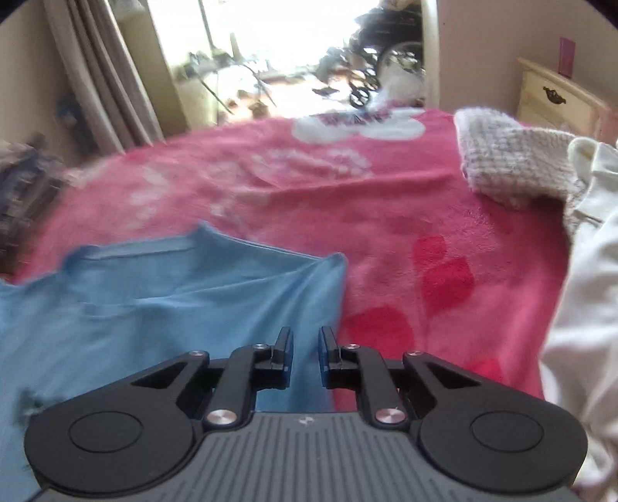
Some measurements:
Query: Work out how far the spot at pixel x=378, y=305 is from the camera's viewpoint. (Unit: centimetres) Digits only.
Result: 20.1
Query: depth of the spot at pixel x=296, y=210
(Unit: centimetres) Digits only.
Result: 27.5
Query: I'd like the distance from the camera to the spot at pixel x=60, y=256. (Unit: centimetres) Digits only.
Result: 31.0
